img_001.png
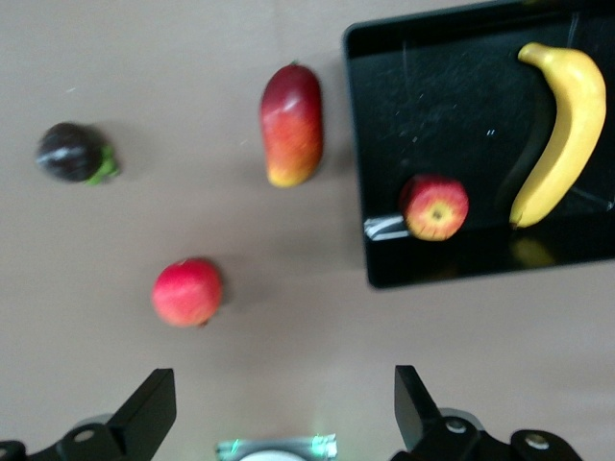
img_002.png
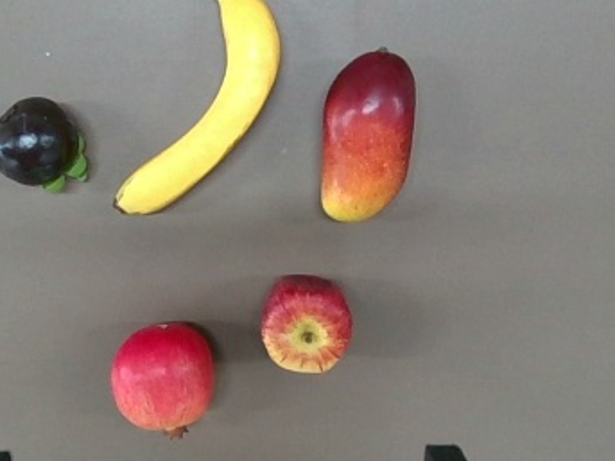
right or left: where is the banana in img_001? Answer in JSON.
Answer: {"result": "right"}
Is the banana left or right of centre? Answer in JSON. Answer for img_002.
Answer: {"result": "left"}
